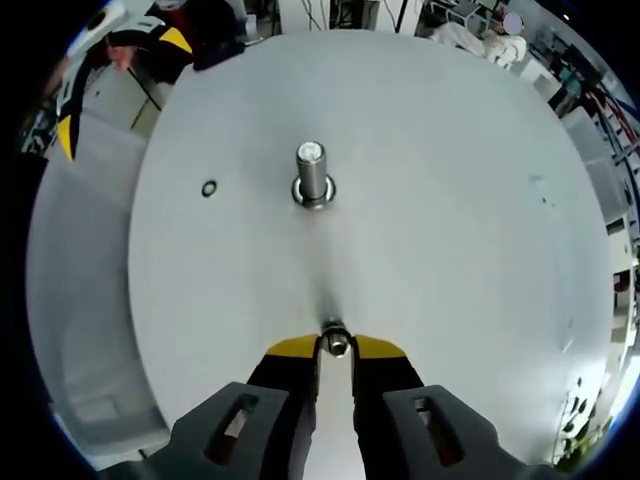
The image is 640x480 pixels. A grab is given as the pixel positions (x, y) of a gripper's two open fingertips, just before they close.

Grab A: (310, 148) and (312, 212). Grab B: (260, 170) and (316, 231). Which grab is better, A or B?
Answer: A

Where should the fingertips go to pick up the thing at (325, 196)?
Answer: [[288, 151], [345, 207]]

